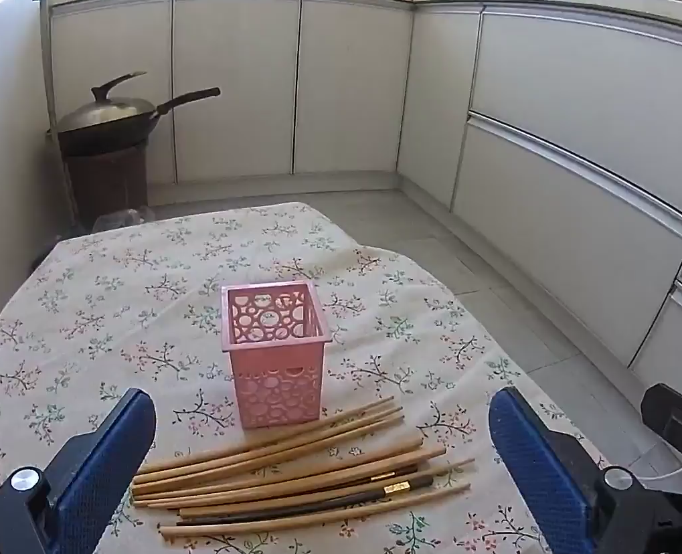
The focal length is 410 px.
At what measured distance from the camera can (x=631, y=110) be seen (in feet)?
1.925

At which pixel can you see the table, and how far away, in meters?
(91,310), 0.431 meters

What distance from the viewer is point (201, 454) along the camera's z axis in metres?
0.296

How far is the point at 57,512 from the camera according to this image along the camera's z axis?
5.6 cm

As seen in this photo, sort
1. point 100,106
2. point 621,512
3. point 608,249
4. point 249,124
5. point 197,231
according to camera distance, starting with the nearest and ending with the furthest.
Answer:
point 621,512, point 197,231, point 608,249, point 100,106, point 249,124

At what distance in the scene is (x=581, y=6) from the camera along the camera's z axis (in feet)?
2.003

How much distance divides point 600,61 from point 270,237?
73.0 centimetres

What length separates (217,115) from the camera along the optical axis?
3.968 feet

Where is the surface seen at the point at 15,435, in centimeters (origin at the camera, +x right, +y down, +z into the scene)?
(-29.6, 14.5, 26.8)

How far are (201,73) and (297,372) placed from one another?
3.749ft

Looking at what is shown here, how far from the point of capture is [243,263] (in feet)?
1.769

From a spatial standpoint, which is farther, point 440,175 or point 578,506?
point 440,175

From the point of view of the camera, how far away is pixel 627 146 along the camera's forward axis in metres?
0.617

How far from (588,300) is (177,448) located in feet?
2.698

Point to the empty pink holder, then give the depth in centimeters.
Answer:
[275, 354], 28.5 centimeters

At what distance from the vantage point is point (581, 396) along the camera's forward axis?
72.7cm

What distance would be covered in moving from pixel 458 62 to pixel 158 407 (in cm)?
116.1

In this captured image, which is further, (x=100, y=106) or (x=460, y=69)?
(x=460, y=69)

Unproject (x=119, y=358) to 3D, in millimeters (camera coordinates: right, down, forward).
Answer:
(-226, 84, 373)
